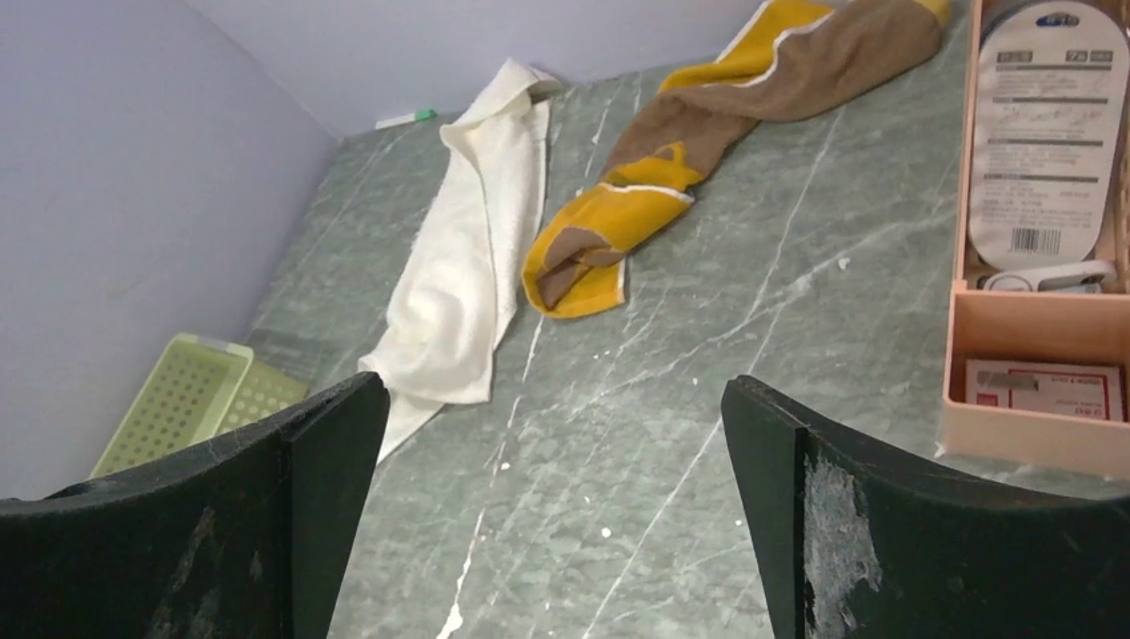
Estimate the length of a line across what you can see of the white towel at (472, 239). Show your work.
Real size ≈ 43.9 cm
Edge pixels: (402, 443), (532, 69)
Size in pixels = sqrt((532 - 402)^2 + (443 - 69)^2) = 396 px
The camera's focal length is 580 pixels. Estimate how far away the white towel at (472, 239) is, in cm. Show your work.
Depth = focal length * real size / size in pixels = 580 * 43.9 / 396 = 64.3 cm
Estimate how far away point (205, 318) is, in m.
0.795
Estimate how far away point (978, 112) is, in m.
0.358
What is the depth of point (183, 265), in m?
0.769
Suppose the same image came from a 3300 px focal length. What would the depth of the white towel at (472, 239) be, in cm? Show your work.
Depth = focal length * real size / size in pixels = 3300 * 43.9 / 396 = 365.8 cm
